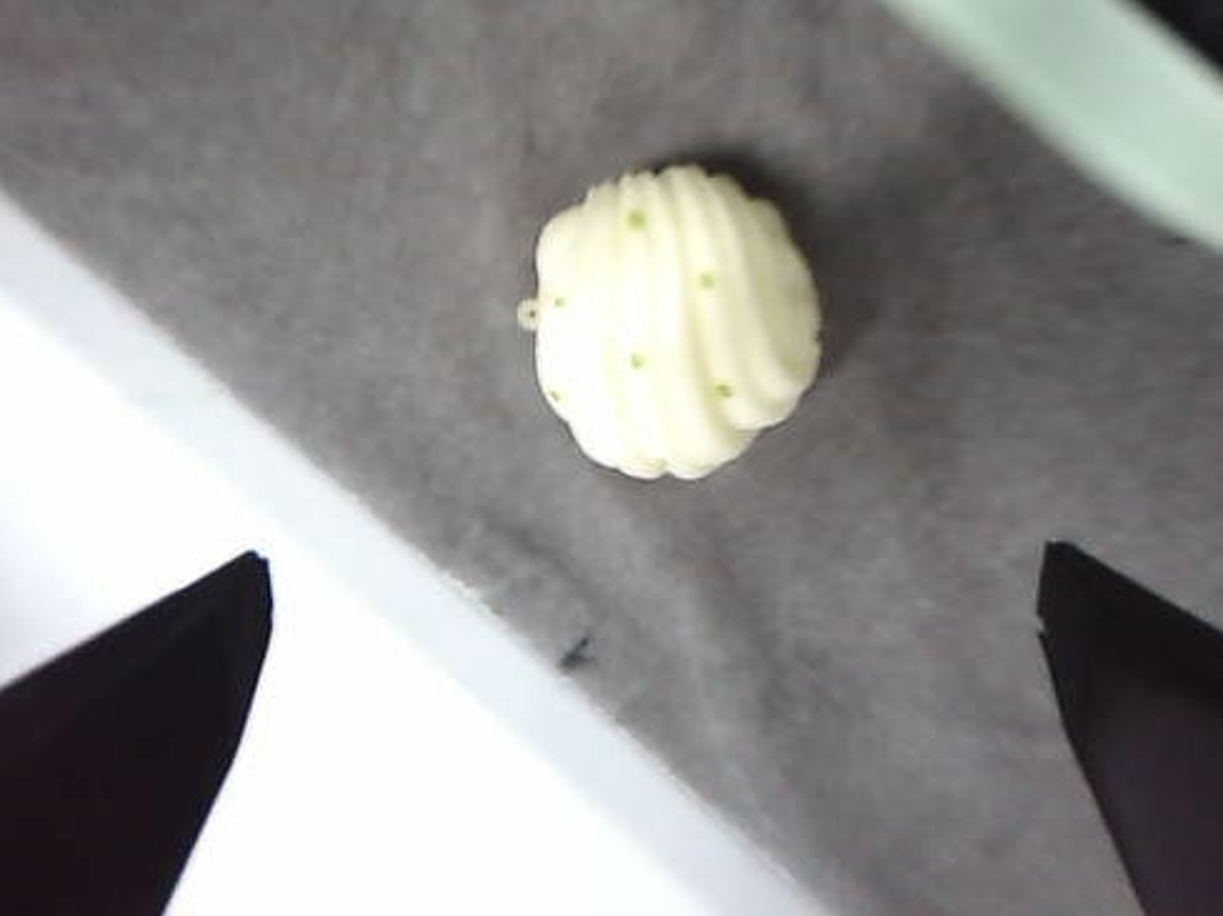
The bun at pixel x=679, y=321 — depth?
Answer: 7.7 inches from the camera.
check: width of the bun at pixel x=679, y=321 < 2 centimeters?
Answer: No
